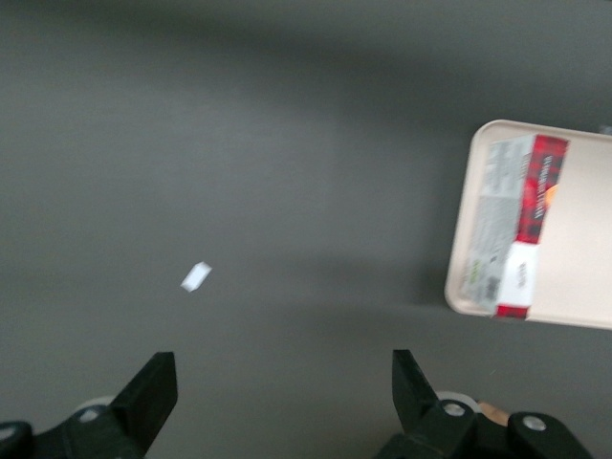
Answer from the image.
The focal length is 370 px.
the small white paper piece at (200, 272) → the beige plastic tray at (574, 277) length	52.9 cm
